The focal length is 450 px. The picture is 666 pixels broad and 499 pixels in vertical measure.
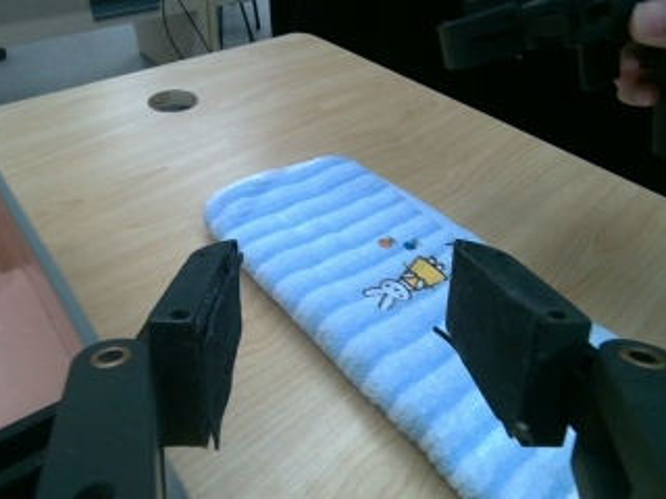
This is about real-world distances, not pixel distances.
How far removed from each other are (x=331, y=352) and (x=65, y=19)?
55.07 inches

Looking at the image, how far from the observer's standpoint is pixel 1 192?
0.195 meters

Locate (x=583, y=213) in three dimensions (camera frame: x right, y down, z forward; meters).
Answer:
(0.198, -0.029, 0.374)

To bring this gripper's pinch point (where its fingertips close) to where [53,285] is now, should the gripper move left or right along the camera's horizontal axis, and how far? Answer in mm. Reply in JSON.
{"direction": "left", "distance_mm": 103}

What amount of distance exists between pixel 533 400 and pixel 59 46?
2.316 metres

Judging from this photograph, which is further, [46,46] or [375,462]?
[46,46]

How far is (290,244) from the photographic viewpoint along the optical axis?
28.8 centimetres

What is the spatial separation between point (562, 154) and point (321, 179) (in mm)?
247

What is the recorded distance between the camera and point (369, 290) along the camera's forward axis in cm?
26.8

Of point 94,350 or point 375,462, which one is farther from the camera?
point 375,462

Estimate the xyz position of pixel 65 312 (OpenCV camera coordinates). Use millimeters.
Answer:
(-96, 23, 155)

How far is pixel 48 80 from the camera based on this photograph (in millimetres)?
1626

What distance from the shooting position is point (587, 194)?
1.293 ft

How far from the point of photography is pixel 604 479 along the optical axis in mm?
66

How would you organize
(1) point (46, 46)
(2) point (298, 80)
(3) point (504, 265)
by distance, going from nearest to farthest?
(3) point (504, 265)
(2) point (298, 80)
(1) point (46, 46)

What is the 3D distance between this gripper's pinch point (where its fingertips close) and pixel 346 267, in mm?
167

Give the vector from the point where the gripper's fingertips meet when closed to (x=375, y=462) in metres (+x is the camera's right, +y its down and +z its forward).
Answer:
(0.019, 0.093, 0.100)

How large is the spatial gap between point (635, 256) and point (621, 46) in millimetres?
174

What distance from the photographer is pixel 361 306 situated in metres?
0.256

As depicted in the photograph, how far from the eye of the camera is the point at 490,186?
1.275 ft

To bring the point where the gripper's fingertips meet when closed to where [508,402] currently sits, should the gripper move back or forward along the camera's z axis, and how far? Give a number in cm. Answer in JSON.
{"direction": "back", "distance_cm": 3.4}

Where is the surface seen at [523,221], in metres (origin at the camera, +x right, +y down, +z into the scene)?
(0.145, -0.022, 0.359)

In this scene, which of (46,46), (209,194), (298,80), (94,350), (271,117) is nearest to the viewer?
(94,350)

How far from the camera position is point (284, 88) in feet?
1.601

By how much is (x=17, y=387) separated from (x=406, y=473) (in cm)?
19.6

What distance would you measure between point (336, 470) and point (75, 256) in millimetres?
211
